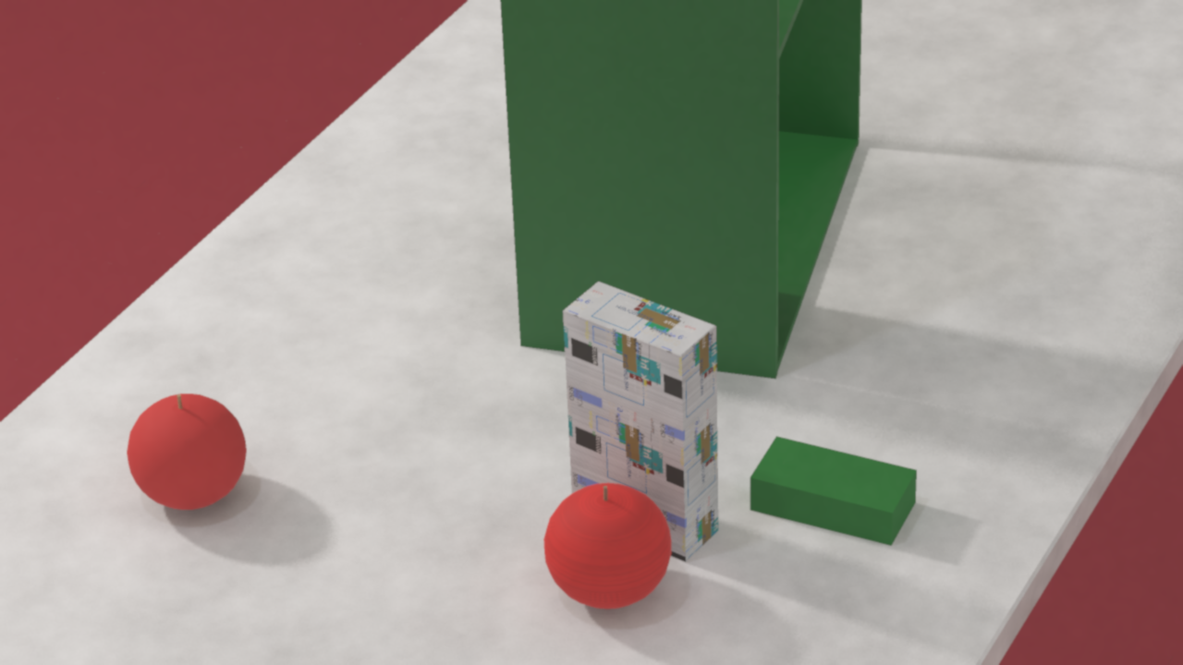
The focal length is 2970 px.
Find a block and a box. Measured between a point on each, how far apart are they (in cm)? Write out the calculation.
Block: pixel (833, 490), depth: about 188.7 cm
Box: pixel (645, 406), depth: about 182.4 cm
Offset in the image plane: about 13.2 cm
Depth offset = 188.7 - 182.4 = 6.3 cm
Straight-line distance = sqrt(offset in the image plane^2 + depth offset^2) = sqrt(13.2^2 + 6.3^2) = 14.6 cm
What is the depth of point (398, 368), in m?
2.055
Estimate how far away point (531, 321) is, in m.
2.057
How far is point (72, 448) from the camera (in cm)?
199.4
